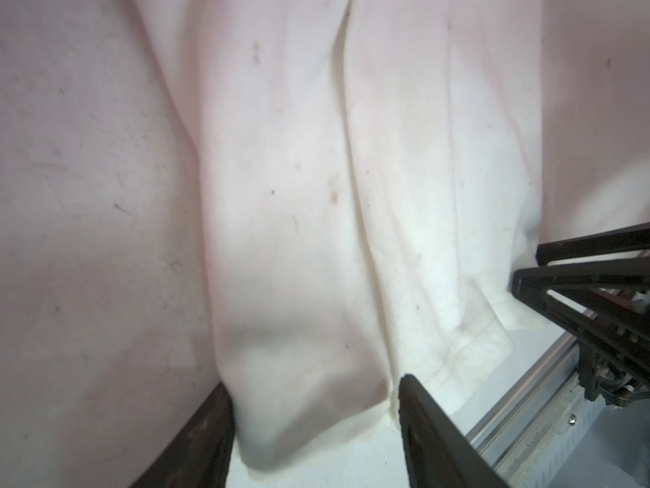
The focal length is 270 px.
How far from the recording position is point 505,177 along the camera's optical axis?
0.135 meters

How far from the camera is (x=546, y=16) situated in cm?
14.6

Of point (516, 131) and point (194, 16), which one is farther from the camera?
point (516, 131)

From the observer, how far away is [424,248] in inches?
4.30

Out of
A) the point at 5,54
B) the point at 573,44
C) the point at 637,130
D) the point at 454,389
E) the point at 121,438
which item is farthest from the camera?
the point at 637,130

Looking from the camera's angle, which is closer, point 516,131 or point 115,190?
point 115,190

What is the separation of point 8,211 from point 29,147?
15 millimetres

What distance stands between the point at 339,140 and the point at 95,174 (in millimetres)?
68

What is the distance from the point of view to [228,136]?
0.237 ft

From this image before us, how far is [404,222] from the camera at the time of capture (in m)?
0.102

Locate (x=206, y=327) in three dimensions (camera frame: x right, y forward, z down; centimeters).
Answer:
(-3.9, 8.8, 2.5)

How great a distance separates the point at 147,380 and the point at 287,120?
0.280 feet

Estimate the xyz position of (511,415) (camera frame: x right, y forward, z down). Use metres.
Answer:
(0.140, 0.214, 0.121)

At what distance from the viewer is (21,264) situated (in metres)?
0.063

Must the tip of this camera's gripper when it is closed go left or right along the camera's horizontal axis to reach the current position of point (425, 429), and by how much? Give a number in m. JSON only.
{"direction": "right", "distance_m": 0.031}

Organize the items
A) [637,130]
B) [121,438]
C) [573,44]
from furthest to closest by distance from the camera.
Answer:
[637,130] > [573,44] > [121,438]

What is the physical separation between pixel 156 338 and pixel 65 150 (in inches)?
2.08

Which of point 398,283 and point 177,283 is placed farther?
point 398,283

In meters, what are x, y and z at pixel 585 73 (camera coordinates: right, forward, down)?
(0.169, 0.183, -0.104)

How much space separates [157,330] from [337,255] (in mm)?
61

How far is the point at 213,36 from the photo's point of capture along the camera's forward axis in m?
0.066

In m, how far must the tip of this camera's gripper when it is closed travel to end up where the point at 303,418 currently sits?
0.011

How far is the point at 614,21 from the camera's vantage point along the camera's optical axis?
0.193m

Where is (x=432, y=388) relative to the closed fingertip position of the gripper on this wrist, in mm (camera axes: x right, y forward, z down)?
(53, 32, 12)

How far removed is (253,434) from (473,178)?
130 mm

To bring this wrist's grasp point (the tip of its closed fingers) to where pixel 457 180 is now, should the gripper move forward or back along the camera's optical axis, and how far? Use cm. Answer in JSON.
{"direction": "forward", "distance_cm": 2.5}

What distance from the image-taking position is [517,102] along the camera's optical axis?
5.37 inches
